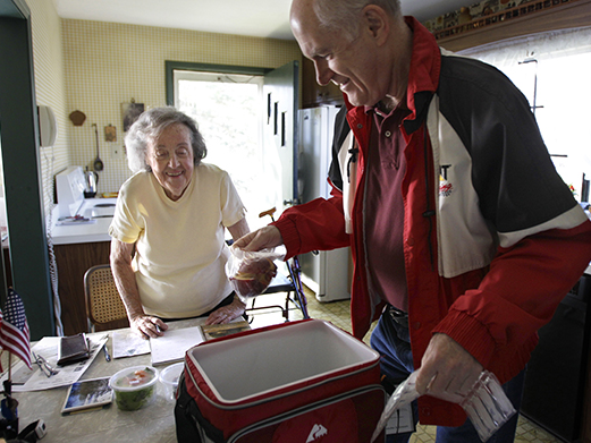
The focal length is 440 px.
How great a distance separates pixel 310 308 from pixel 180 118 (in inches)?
96.6

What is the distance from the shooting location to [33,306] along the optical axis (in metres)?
2.51

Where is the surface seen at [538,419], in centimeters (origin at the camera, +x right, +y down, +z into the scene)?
(122, 100, 217)

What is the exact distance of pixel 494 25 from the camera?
3017 millimetres

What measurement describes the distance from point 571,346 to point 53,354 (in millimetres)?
2083

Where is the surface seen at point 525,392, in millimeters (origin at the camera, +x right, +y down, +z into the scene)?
(1180, 877, 2219)

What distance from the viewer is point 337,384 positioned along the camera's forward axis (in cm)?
74

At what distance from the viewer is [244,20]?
14.1 feet

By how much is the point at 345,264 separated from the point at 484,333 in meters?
3.35

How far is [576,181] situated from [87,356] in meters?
2.85

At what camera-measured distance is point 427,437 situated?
2149 millimetres

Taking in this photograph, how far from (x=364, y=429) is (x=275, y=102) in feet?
13.6

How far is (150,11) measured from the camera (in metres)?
4.08

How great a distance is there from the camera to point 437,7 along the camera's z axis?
3.49 meters

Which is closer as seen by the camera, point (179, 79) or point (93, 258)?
point (93, 258)

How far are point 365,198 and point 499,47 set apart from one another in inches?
101

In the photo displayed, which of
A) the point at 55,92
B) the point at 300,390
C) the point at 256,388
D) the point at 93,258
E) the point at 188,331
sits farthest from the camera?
the point at 55,92

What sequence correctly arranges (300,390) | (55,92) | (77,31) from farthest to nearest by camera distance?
(77,31) > (55,92) > (300,390)

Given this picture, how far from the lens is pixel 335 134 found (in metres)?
1.33

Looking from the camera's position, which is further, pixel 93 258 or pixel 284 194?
pixel 284 194

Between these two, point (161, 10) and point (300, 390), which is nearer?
point (300, 390)

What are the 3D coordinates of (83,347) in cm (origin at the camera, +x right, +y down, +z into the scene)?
(-60, 36, 128)

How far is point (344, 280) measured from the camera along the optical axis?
4.07 m
